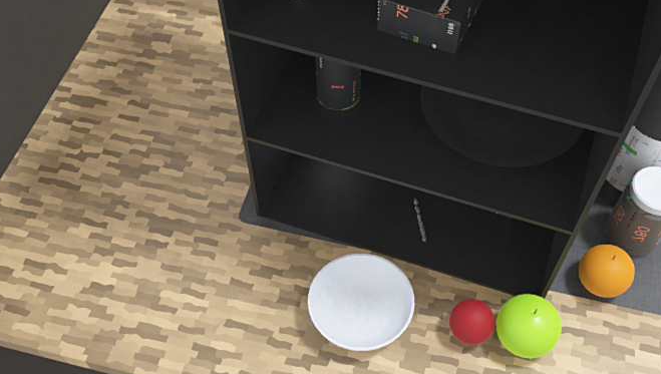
1. From where this photo was taken, how far away is the surface at x=169, y=192? I need it in cm. Roughly is fine.
107 cm, roughly.
2. Checking: how far is the ball at x=471, y=322 from my camera right now? I need it in cm. Roughly is fine.
89 cm, roughly.
3. How far does the camera sit from the surface at x=209, y=1? I need it in cm. Roughly is fine.
About 129 cm from the camera.
4. Not the pixel distance, the real one: how far is the ball at x=471, y=322 from the bowl at x=361, y=302? I need it in cm. Roughly is fine.
Approximately 15 cm.
5. What's the depth of the bowl at x=361, y=302 in this frame? I need it in cm. Roughly is fine.
Maybe 96 cm.
6. I need the actual distance from the surface at x=37, y=353 to the surface at x=616, y=143, not the on-screen one. I need it in cm. Roughly is fine.
~73 cm
7. Which has the larger distance to the camera, the surface at x=299, y=33 or the surface at x=449, y=241?
The surface at x=449, y=241 is farther.
8. Compute the depth of the surface at x=384, y=235 in camera coordinates. I need it in cm. Roughly is fine.
The depth is 102 cm.
